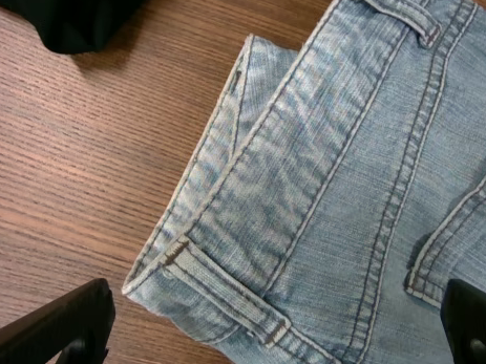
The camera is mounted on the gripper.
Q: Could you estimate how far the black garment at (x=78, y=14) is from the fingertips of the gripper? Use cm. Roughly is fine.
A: approximately 14 centimetres
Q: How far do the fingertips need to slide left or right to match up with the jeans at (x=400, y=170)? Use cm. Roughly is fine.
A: 7 centimetres right
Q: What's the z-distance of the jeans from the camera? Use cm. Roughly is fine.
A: approximately 19 centimetres
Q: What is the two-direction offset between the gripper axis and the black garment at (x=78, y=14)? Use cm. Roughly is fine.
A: 8 centimetres left, then 7 centimetres up
